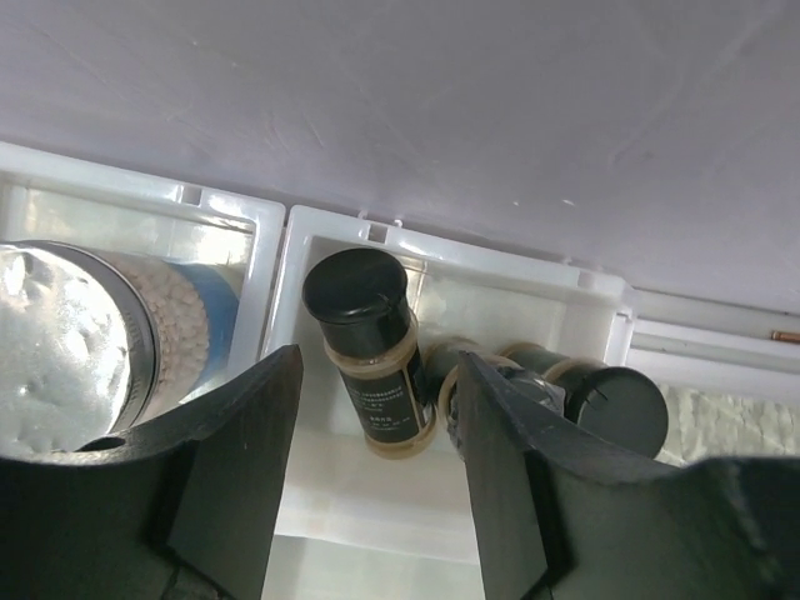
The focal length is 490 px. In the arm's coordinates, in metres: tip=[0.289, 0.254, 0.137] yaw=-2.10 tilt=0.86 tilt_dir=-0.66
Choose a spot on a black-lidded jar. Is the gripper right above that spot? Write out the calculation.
Black-lidded jar: pixel (354, 293)
Where the gripper would land: (367, 346)
Error right in the image ≈ -0.005 m
Error up in the image ≈ 0.021 m
Image right, in the arm's axes = (cos(yaw), sin(yaw)) = (cos(-2.10), sin(-2.10)) = (-0.505, -0.863)
Image up, in the arm's axes = (-sin(yaw), cos(yaw)) = (0.863, -0.505)
Move = error right × image right + error up × image up = -0.005 × (-0.505, -0.863) + 0.021 × (0.863, -0.505) = (0.021, -0.006) m
New position = tip + move = (0.289, 0.254) + (0.021, -0.006) = (0.310, 0.248) m
Length of the move = √(0.021² + (-0.006)²) = 0.022 m
Lined up (within 0.02 m)? 0.022 ≥ 0.02, so no
